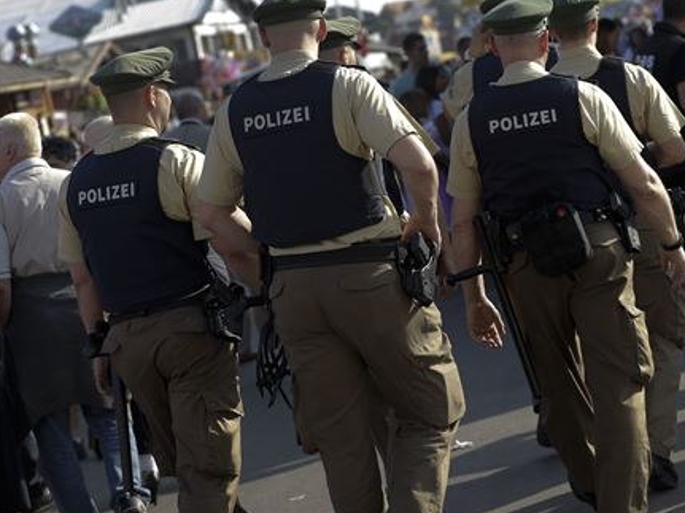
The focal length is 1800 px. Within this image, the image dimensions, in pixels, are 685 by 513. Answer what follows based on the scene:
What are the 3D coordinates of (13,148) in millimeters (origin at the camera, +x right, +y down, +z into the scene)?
(-1502, -493, 8191)

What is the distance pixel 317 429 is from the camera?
6.00m

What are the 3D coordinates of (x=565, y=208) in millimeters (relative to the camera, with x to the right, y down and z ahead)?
(749, -161, 6091)

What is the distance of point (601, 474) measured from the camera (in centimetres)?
619

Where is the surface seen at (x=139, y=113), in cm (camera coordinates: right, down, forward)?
(-73, -51, 646)

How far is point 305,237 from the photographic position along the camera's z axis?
5.88 meters

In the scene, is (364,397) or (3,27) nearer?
(364,397)

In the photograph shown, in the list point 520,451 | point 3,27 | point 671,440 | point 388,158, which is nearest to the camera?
point 388,158

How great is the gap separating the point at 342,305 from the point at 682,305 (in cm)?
195

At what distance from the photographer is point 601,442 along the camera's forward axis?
621 centimetres

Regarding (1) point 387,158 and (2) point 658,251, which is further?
(2) point 658,251

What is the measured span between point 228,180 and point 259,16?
0.57 meters

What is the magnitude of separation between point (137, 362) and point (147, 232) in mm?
461

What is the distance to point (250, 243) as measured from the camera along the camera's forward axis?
6189 millimetres

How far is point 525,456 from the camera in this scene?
816 cm

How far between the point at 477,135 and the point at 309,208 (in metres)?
0.76

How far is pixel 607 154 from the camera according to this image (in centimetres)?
607

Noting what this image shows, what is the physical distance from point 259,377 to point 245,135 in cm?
87

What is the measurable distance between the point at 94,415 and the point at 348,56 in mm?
2039

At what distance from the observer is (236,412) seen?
6325mm

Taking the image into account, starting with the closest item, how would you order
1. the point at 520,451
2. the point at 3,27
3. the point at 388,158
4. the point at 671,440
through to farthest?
the point at 388,158, the point at 671,440, the point at 520,451, the point at 3,27

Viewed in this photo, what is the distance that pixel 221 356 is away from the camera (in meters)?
6.32
